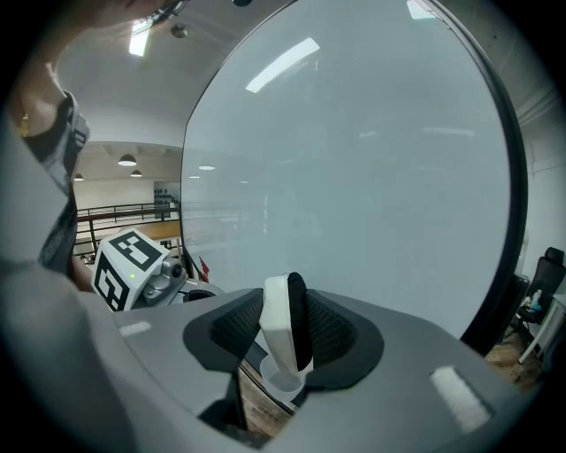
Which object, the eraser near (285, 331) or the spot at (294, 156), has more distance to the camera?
The spot at (294, 156)
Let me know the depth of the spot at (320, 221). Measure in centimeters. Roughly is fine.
14 centimeters
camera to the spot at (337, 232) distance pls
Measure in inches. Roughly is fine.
5 inches
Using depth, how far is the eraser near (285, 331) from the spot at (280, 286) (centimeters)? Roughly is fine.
4 centimeters
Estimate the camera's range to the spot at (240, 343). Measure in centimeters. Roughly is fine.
7 centimeters
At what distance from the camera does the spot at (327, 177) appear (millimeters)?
125 millimeters
